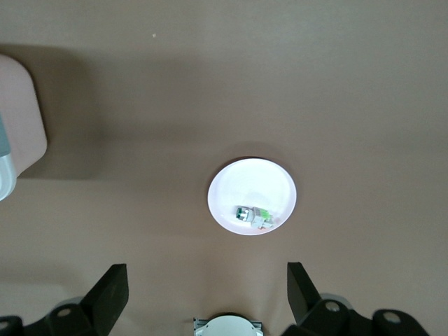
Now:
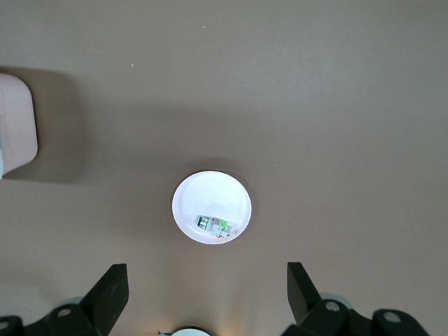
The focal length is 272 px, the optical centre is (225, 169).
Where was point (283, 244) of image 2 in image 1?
[327, 230]
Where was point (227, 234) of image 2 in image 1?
[270, 226]
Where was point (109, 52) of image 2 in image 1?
[123, 20]
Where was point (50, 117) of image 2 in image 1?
[57, 105]
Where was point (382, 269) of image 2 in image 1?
[430, 249]
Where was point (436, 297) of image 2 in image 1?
out of view
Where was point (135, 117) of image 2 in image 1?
[160, 99]
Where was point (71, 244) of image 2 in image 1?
[96, 242]
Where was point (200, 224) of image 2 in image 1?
[240, 216]
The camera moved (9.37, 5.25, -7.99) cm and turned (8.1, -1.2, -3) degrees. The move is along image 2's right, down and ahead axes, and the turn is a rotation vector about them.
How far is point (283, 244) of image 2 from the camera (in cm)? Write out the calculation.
In image 1: (327, 230)
Lens distortion: small
Without the rotation = (327, 230) rotated by (-8.1, 1.2, 3) degrees = (334, 279)
Disparity in x = 334 − 283 = 51 px
Pixels from centre = 334 − 225 = 109 px
Depth = (focal length × move right − pixels from centre × move ahead) / disparity = (272 × 9.37 − 109 × (-7.99)) / 51 = (2548.64 − (-870.91)) / 51 = 3419.55 / 51 = 67.0 cm
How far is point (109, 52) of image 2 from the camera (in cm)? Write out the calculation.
In image 1: (123, 20)
Lens distortion: small
Without the rotation = (123, 20) rotated by (-8.1, 1.2, 3) degrees = (142, 63)
Disparity in x = 142 − 109 = 33 px
Pixels from centre = 142 − 225 = -83 px
Depth = (focal length × move right − pixels from centre × move ahead) / disparity = (272 × 9.37 − (-83) × (-7.99)) / 33 = (2548.64 − 663.17) / 33 = 1885.47 / 33 = 57.1 cm
